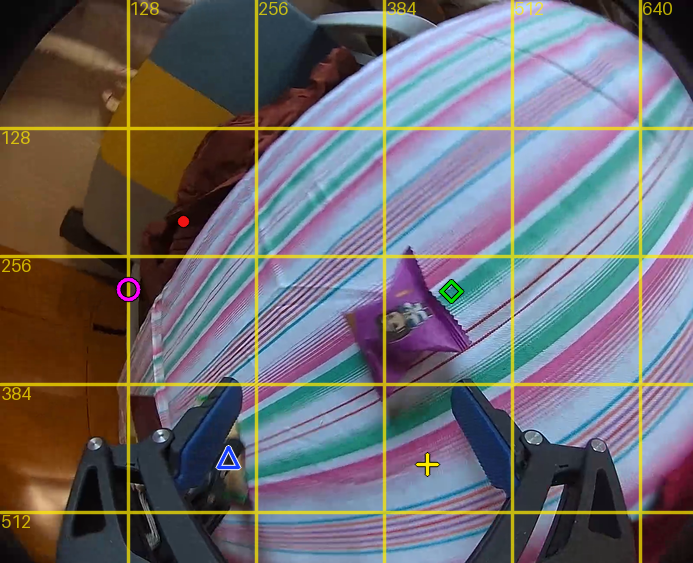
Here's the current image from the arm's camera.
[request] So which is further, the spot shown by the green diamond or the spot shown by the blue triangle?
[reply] spot shown by the blue triangle
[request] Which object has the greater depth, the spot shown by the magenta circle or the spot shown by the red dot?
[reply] spot shown by the magenta circle
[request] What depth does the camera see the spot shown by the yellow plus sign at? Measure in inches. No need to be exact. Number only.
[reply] 5
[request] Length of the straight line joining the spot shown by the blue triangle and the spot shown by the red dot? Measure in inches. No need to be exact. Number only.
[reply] 17
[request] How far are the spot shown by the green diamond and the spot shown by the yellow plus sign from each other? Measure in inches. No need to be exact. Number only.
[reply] 4
